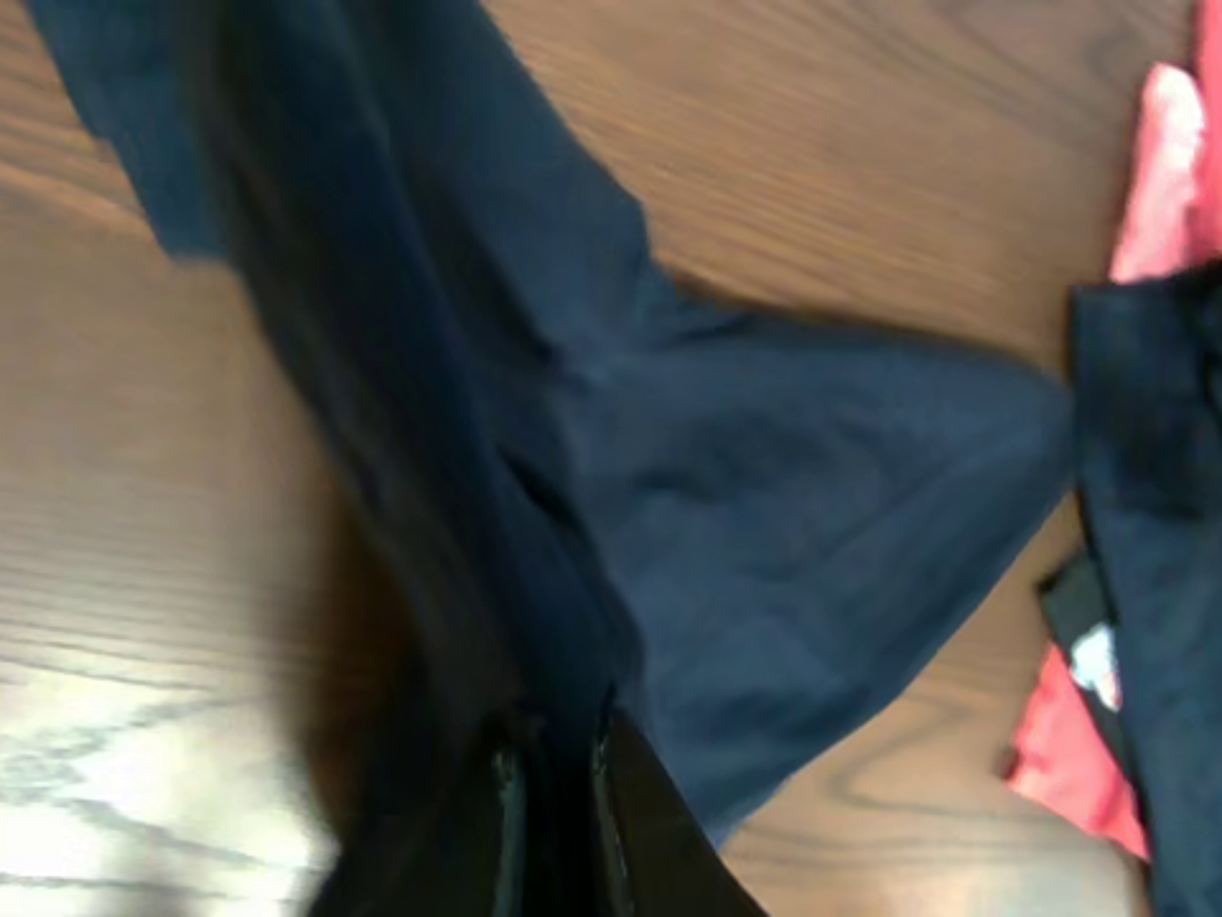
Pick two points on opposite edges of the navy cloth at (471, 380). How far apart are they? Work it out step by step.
Physical size ≈ 48.3 cm
Edges: (117, 147), (914, 672)
Apparent size = √((914 - 117)² + (672 - 147)²) = 954 px
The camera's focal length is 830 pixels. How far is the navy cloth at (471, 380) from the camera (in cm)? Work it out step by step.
Depth = focal length · physical size / apparent size = 830 · 48.3 / 954 = 42.0 cm
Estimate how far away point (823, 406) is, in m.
0.456
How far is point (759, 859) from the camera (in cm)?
45.0
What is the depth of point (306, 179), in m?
0.333
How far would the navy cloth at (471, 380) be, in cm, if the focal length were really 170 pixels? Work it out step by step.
Depth = focal length · physical size / apparent size = 170 · 48.3 / 954 = 8.6 cm
